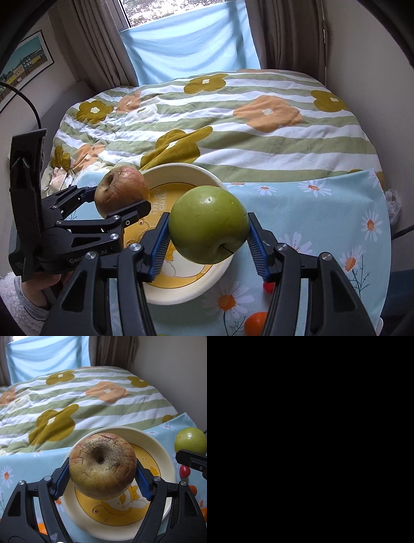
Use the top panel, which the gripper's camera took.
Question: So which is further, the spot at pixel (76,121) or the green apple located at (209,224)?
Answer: That's the spot at pixel (76,121).

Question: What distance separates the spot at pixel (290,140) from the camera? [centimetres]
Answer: It's about 49.0 cm away.

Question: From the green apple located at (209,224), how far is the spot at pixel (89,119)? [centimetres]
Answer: They're about 122.3 cm apart.

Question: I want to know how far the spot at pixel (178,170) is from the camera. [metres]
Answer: It's roughly 0.241 m from the lens.

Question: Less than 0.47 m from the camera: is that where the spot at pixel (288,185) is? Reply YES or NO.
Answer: YES.

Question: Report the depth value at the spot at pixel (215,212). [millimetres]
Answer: It's roughly 88 mm from the lens.

